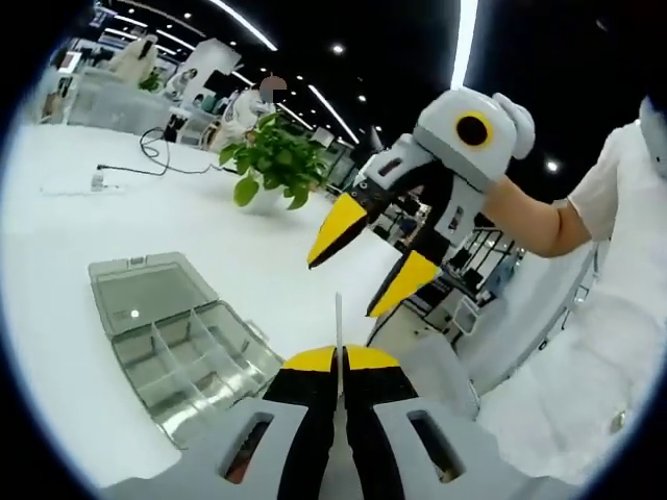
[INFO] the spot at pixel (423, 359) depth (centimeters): 27
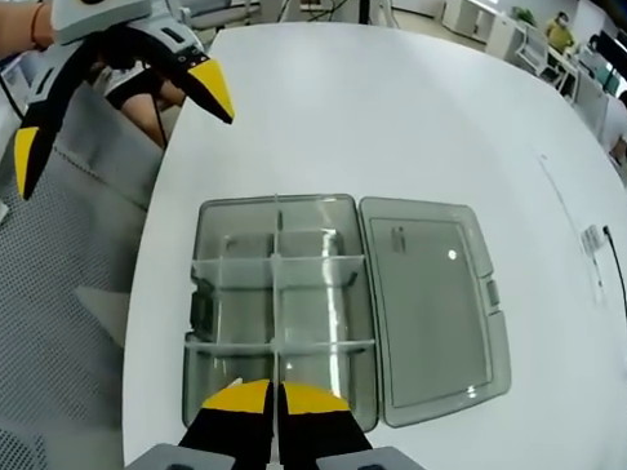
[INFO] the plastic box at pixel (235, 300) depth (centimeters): 21
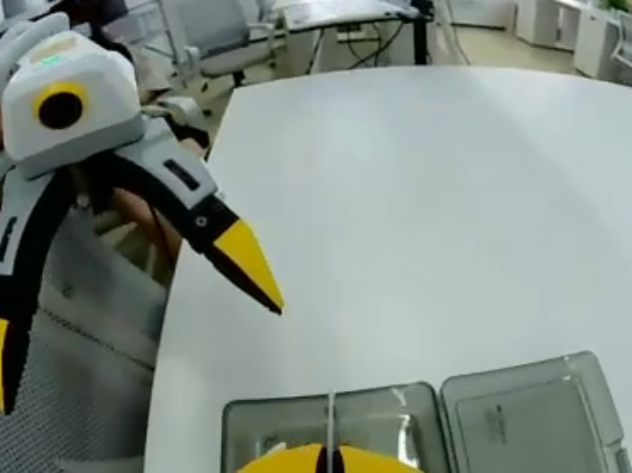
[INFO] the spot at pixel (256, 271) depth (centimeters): 18
